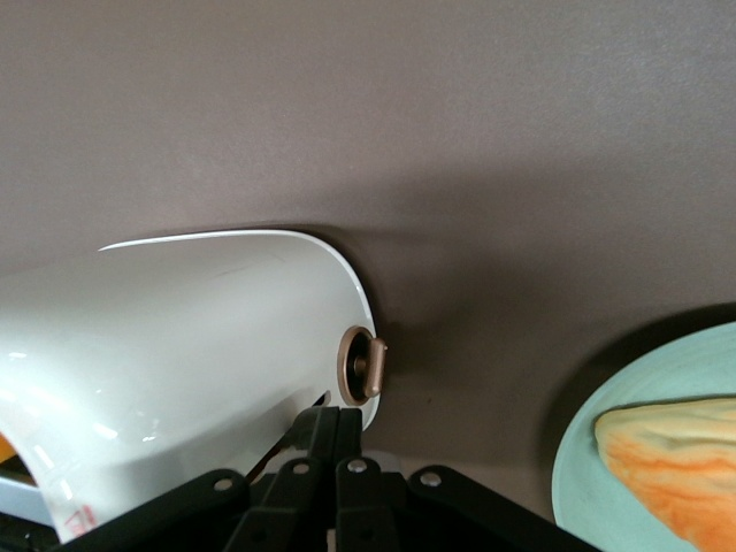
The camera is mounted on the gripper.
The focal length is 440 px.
Say how much deeper point (128, 225) sits than point (266, 334). -> 5.6 in
For this image, determine the depth of point (552, 117). -> 7.9 in
Judge whether point (229, 337) lies more than 10 in away from the camera. Yes or no? -> No
Checking: how far is point (266, 334) from point (229, 337)? -> 0.7 in
What's the depth to point (547, 217)? -> 8.4 in
Find out if point (631, 359) is farther than 20 in from the camera
Yes or no? -> No
